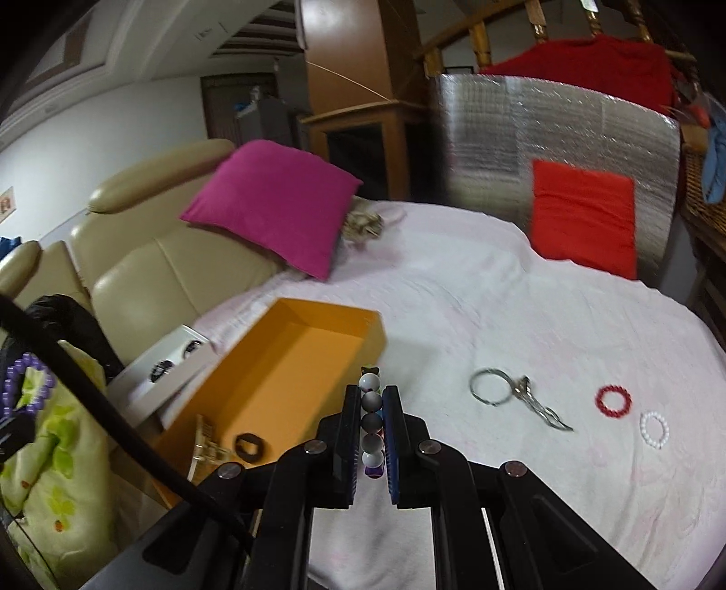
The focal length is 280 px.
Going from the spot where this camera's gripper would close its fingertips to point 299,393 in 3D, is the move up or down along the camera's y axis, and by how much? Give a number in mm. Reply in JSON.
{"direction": "down", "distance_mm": 65}

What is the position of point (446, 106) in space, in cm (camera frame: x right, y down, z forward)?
(30.3, -82.1, 81.2)

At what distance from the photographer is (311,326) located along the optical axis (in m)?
0.48

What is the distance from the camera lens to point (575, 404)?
28.6 cm

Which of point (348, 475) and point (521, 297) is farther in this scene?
point (521, 297)

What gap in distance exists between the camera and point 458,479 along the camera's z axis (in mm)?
64

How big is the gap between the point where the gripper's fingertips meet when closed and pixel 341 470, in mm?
60

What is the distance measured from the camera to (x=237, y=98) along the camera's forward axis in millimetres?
3071

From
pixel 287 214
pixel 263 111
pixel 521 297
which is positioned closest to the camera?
pixel 521 297

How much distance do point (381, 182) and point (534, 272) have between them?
2.195ft

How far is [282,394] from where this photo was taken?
379mm

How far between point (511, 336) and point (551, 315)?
121 mm

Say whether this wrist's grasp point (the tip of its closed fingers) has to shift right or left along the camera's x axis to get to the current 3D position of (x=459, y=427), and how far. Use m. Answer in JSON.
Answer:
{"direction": "right", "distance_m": 0.109}

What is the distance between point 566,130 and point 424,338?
0.93 metres

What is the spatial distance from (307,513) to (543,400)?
359 mm

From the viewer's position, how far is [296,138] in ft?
12.41

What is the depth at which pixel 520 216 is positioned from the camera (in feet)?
3.05

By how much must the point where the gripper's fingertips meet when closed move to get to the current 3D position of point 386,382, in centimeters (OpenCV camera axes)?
(2.5, 4.8, 24.4)

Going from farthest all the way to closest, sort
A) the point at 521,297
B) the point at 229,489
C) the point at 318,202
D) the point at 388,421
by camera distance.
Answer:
the point at 318,202 → the point at 521,297 → the point at 388,421 → the point at 229,489

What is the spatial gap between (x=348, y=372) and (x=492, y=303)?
326 millimetres

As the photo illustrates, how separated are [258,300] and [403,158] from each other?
2.304 ft

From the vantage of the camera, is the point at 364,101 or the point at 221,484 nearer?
the point at 221,484

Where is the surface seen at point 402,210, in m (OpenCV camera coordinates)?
(0.102, -0.318, 0.764)

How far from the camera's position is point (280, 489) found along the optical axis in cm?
5.8

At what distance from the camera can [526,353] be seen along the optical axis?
1.241 feet

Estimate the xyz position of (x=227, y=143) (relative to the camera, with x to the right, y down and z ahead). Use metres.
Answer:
(-0.463, -0.587, 0.703)

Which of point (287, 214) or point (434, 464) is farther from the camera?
point (287, 214)
